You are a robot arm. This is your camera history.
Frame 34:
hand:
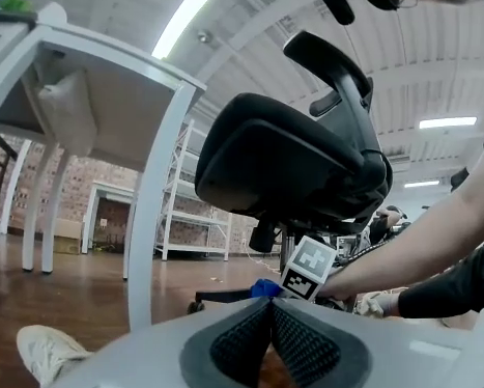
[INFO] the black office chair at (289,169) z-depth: 27 cm
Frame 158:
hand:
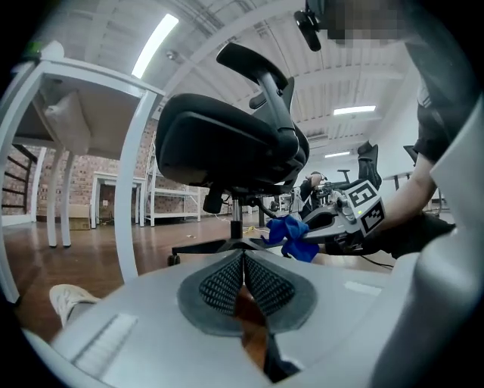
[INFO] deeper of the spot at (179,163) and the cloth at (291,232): the spot at (179,163)
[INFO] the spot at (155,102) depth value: 33 cm
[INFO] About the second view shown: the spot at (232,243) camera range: 39 cm
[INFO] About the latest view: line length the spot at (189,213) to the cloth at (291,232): 237 cm
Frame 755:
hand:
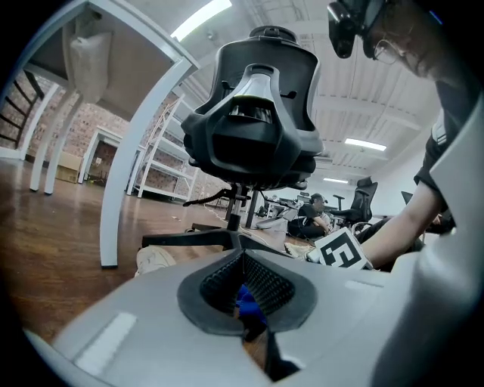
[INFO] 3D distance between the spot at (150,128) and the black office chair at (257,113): 262 cm
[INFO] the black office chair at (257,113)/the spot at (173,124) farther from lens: the spot at (173,124)
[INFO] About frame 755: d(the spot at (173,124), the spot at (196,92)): 125 cm
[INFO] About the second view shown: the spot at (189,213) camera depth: 224 cm
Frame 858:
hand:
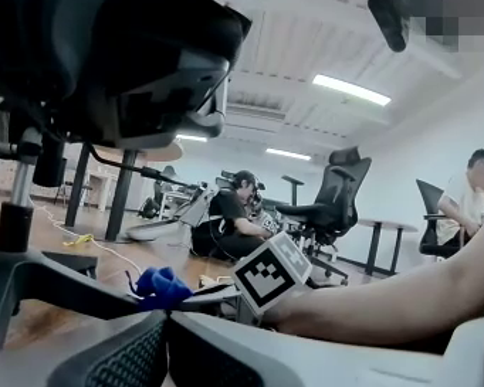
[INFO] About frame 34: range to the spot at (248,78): 256 cm
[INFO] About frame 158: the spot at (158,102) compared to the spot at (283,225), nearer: the spot at (283,225)
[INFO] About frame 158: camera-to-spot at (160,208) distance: 215 cm
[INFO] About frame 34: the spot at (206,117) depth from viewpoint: 318 cm
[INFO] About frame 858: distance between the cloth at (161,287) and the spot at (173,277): 3 cm
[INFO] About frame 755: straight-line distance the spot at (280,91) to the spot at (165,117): 262 cm
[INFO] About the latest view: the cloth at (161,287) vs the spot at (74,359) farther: the cloth at (161,287)
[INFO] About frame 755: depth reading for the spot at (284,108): 26 cm
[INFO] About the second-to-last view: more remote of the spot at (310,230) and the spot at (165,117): the spot at (165,117)
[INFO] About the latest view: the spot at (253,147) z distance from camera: 601 cm
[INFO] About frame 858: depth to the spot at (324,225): 186 cm
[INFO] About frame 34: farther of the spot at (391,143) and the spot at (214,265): the spot at (391,143)
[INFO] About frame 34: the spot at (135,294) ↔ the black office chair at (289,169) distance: 41 cm
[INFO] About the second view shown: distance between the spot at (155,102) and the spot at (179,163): 36 cm
